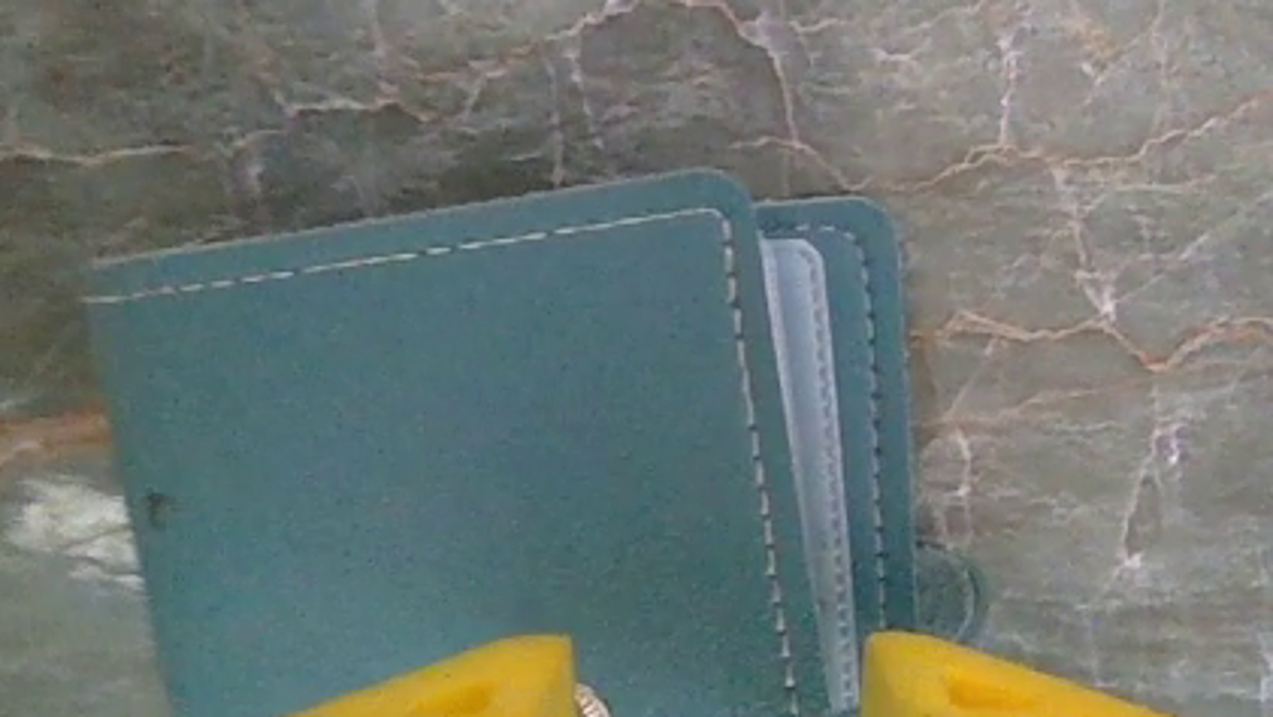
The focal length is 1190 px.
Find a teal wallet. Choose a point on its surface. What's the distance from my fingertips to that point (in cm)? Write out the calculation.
Where the fingertips would meet: at (721, 689), depth ≈ 9.3 cm
Teal wallet: at (606, 412), depth ≈ 11.1 cm
Ahead = object depth - fingertip depth = 11.1 - 9.3 = 1.8 cm
Right of the fingertips ≈ -1.1 cm
Down from the fingertips ≈ -1.9 cm
Total distance = √(ahead² + right² + down²) = √(1.8² + (-1.1)² + (-1.9)²) = 2.8 cm
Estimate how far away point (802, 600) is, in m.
0.114
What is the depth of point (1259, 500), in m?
0.137
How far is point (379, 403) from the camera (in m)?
0.112
